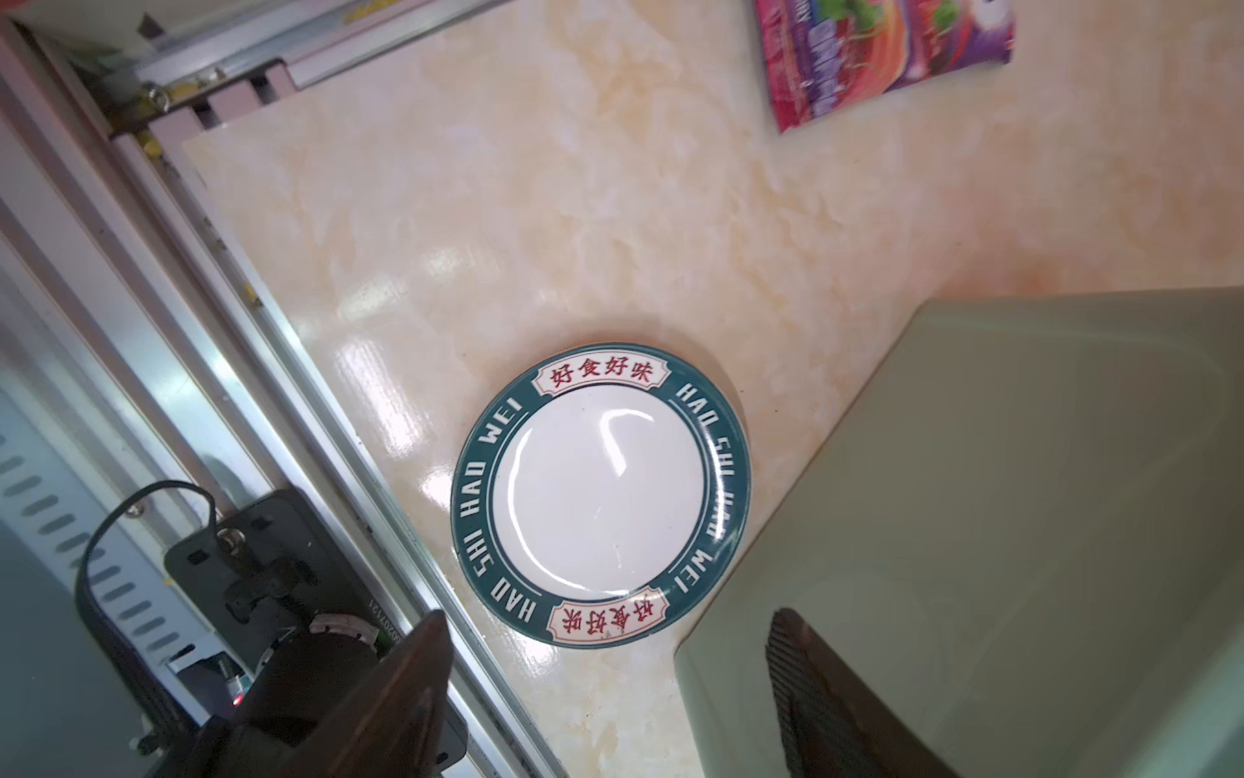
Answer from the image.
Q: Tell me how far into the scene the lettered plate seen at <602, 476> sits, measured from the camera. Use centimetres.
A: That's 26cm.
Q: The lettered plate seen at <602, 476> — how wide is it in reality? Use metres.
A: I'd say 0.18m.
